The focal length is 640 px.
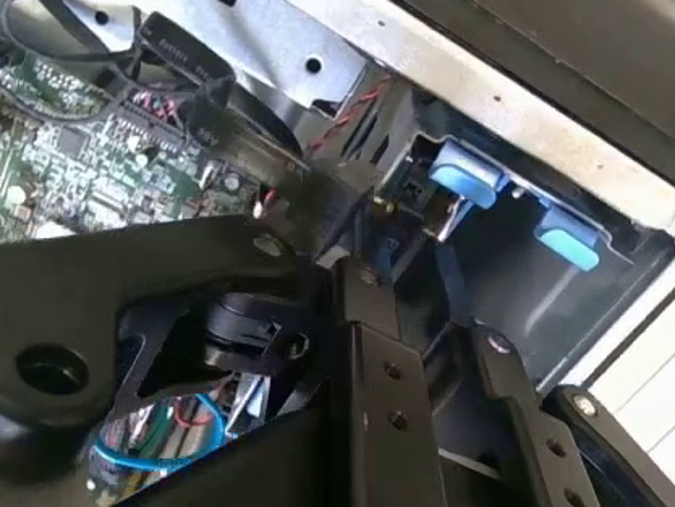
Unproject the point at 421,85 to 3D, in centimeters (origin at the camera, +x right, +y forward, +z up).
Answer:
(1.8, 13.3, 3.5)

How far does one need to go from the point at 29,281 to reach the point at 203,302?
2.6cm

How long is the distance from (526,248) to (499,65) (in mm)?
106

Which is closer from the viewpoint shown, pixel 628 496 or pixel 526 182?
pixel 628 496

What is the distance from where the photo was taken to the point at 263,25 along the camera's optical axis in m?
0.198

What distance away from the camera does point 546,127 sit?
0.135 meters

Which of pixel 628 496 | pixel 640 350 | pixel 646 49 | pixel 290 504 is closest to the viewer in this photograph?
pixel 290 504

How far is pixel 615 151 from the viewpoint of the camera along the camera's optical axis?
13.6 centimetres

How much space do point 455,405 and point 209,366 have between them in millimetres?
44

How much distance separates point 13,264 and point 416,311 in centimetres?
8.3

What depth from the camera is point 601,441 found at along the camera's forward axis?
0.106 meters

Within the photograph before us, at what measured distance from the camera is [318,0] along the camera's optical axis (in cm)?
12.7

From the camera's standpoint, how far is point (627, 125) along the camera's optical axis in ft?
0.435

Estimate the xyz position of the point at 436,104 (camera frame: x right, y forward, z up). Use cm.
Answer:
(2.4, 15.7, 3.6)

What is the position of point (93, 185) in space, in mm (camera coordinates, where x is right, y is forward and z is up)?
(-116, 311, 32)

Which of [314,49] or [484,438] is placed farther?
[314,49]

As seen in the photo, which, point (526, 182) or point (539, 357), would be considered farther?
point (539, 357)

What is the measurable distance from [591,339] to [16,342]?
5.50 inches

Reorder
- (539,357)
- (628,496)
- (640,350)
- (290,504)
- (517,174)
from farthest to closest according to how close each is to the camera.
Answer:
(640,350) > (539,357) > (517,174) > (628,496) > (290,504)

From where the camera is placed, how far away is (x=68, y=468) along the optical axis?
0.230 ft

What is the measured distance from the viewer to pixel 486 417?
10.2 centimetres

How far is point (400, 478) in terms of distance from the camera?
74 mm

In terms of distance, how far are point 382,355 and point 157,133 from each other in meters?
0.230
